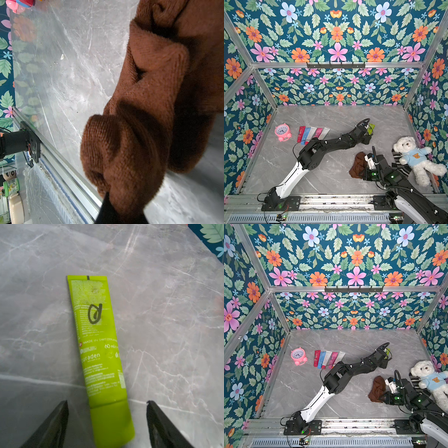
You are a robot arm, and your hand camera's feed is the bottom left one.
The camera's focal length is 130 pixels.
### Determine the lateral and vertical displacement of the end effector required to align it with the green toothpaste tube at x=99, y=339 in the end effector's frame.
1.0 centimeters to the left, then 4.0 centimeters up

